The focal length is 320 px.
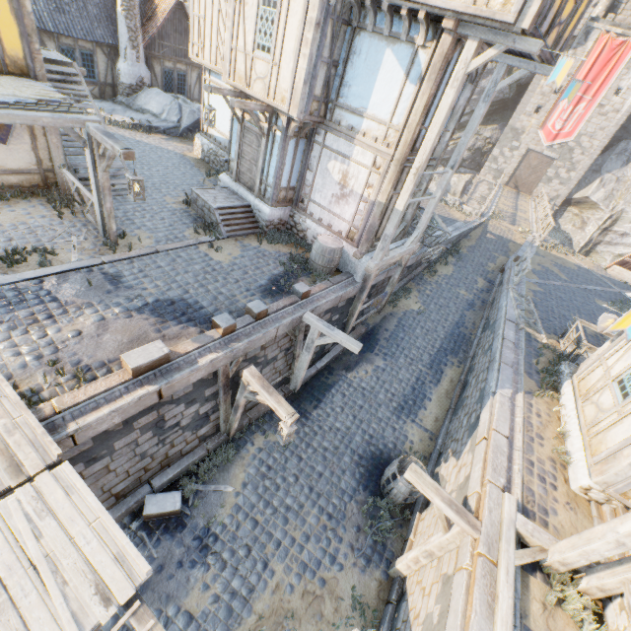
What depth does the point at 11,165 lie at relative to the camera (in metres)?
9.13

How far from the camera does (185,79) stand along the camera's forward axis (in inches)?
814

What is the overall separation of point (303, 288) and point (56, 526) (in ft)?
22.5

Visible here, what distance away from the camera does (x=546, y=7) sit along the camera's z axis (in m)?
6.04

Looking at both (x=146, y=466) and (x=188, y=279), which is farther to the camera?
(x=188, y=279)

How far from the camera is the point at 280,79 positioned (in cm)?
921

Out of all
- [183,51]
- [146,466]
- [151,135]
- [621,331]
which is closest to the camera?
[146,466]

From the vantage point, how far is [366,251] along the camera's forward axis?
10.6m

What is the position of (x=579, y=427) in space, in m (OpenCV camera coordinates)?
(6.49, 2.75, 7.77)

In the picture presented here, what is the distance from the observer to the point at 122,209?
10.5 metres

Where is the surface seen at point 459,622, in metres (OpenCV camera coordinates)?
(2.07, 4.41, 4.53)

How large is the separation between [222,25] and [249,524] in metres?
16.6

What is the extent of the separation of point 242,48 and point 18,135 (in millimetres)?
6977

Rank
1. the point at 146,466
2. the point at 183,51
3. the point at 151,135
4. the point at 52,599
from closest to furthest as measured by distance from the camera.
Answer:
the point at 52,599, the point at 146,466, the point at 151,135, the point at 183,51

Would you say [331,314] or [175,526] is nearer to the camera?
[175,526]

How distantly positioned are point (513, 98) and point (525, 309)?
112 ft

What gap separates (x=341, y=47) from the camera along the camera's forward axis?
28.9 ft

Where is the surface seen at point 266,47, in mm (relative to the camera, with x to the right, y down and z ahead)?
(-1427, -7828, 9227)

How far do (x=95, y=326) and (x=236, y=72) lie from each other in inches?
366

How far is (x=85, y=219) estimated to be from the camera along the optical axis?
9539mm

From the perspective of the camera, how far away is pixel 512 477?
660 cm

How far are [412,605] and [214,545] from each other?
4310 mm

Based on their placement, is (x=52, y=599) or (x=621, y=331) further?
(x=621, y=331)
